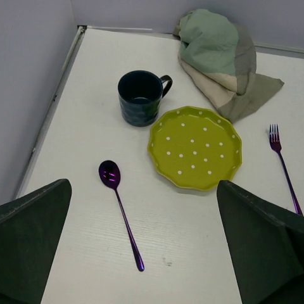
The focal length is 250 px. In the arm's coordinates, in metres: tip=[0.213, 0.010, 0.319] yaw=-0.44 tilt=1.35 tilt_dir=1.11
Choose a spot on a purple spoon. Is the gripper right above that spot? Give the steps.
Purple spoon: pixel (109, 173)
Going straight down, the gripper lands at: (140, 246)
Gap right in the image ≈ -0.062 m
Gap up in the image ≈ 0.128 m
Image right, in the arm's axes = (cos(yaw), sin(yaw)) = (cos(-0.44), sin(-0.44)) = (0.905, -0.426)
Image up, in the arm's axes = (-sin(yaw), cos(yaw)) = (0.426, 0.905)
Move = gap right × image right + gap up × image up = -0.062 × (0.905, -0.426) + 0.128 × (0.426, 0.905) = (-0.002, 0.142) m
Goal = tip + move = (0.213, 0.010) + (-0.002, 0.142) = (0.211, 0.152) m
Distance to move = √((-0.002)² + 0.142²) = 0.142 m
Lined up (within 0.02 m)? 0.142 ≥ 0.02, so no
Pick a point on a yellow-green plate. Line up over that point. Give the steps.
Yellow-green plate: pixel (195, 147)
Going straight down, the gripper lands at: (140, 246)
Gap right in the image ≈ 0.108 m
Gap up in the image ≈ 0.192 m
Image right, in the arm's axes = (cos(yaw), sin(yaw)) = (cos(-0.44), sin(-0.44)) = (0.905, -0.426)
Image up, in the arm's axes = (-sin(yaw), cos(yaw)) = (0.426, 0.905)
Move = gap right × image right + gap up × image up = 0.108 × (0.905, -0.426) + 0.192 × (0.426, 0.905) = (0.180, 0.128) m
Goal = tip + move = (0.213, 0.010) + (0.180, 0.128) = (0.393, 0.138) m
Distance to move = √(0.180² + 0.128²) = 0.221 m
Lined up to begin with (within 0.02 m)? 0.221 ≥ 0.02, so no
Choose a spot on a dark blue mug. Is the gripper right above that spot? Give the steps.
Dark blue mug: pixel (140, 97)
Going straight down, the gripper lands at: (140, 246)
Gap right in the image ≈ -0.008 m
Gap up in the image ≈ 0.307 m
Image right, in the arm's axes = (cos(yaw), sin(yaw)) = (cos(-0.44), sin(-0.44)) = (0.905, -0.426)
Image up, in the arm's axes = (-sin(yaw), cos(yaw)) = (0.426, 0.905)
Move = gap right × image right + gap up × image up = -0.008 × (0.905, -0.426) + 0.307 × (0.426, 0.905) = (0.124, 0.281) m
Goal = tip + move = (0.213, 0.010) + (0.124, 0.281) = (0.337, 0.291) m
Distance to move = √(0.124² + 0.281²) = 0.307 m
Lined up (within 0.02 m)? 0.307 ≥ 0.02, so no
